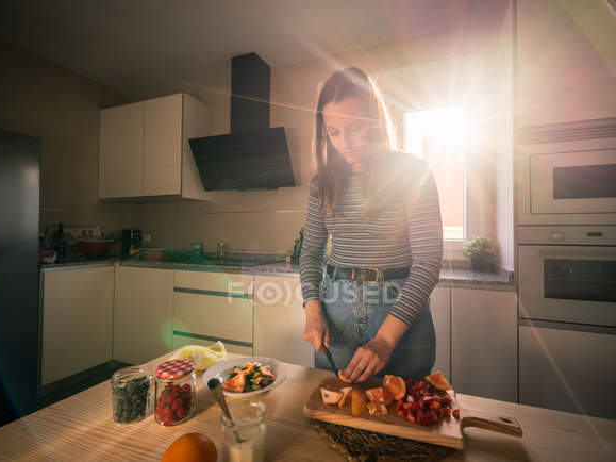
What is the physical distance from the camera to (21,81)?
8.21ft

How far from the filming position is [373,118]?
0.96 meters

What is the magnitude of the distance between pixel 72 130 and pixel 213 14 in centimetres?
179

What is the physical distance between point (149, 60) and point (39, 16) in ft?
2.39

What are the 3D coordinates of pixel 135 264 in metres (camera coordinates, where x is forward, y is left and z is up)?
(2.53, 1.44, -0.28)

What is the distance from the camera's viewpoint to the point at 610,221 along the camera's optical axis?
4.38 feet

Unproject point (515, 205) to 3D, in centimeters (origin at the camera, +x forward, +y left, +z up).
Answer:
(151, -108, 13)

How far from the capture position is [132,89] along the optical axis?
3255 mm

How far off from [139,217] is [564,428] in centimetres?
371

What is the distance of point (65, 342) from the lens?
2.25m

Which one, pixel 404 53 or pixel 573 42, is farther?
pixel 404 53

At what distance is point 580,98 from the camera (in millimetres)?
1387

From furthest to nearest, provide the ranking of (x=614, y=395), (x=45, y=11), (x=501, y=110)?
(x=45, y=11), (x=501, y=110), (x=614, y=395)

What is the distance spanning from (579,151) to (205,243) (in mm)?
2870

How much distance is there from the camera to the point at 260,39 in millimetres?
2389

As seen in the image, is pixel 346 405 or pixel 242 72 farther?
pixel 242 72

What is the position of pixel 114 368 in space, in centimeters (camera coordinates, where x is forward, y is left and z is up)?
(253, 162, -115)

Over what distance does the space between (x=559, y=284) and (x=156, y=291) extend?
2632 millimetres

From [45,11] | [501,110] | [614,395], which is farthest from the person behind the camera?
[45,11]

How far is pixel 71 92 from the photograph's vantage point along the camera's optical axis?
2.85 metres

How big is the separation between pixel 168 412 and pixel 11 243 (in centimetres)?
192

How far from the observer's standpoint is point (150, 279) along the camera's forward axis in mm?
2431

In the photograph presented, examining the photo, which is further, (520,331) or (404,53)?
(404,53)
